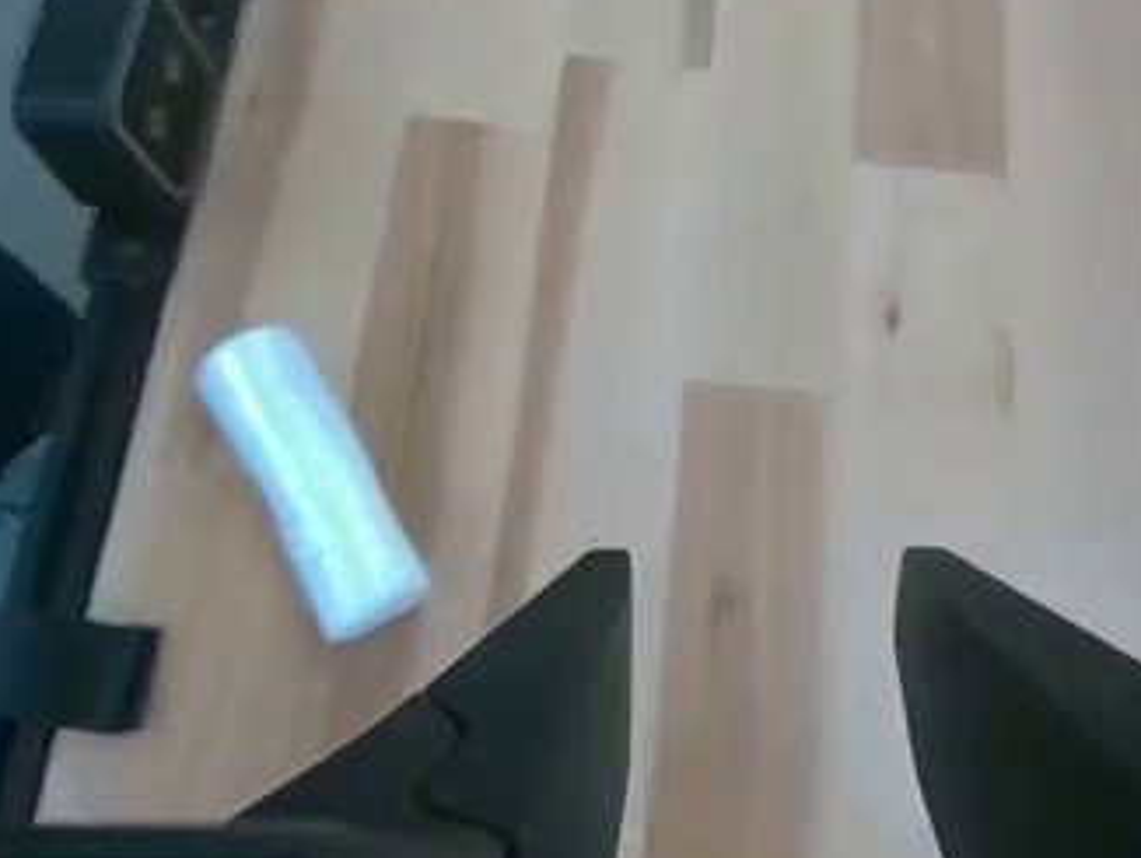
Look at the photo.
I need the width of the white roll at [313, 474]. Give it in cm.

2.7 cm

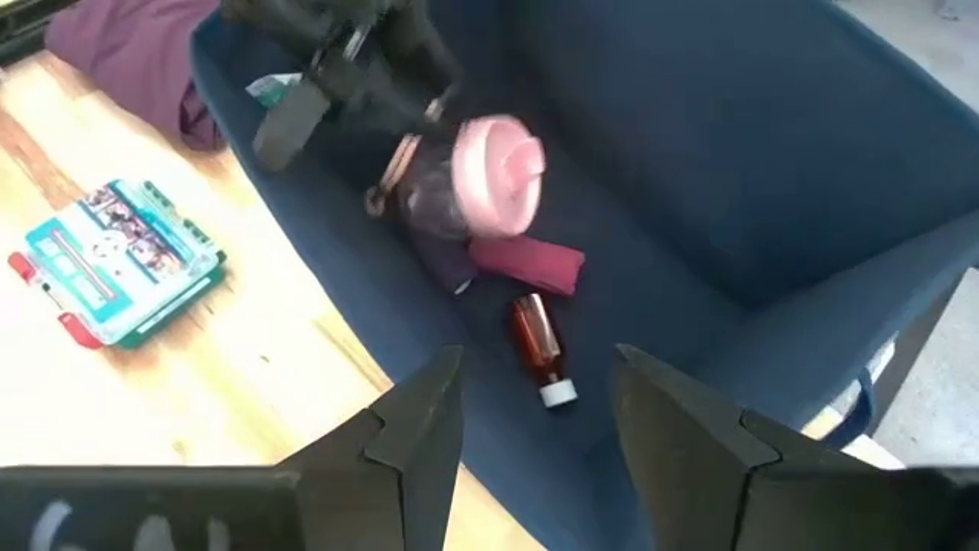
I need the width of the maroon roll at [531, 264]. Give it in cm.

4.3 cm

